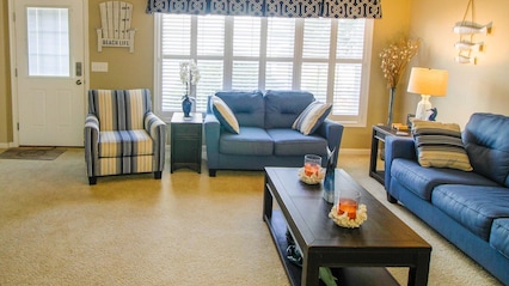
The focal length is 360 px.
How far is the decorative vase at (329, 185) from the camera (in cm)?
240.2
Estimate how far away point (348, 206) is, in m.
2.05
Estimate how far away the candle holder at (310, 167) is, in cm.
268.8
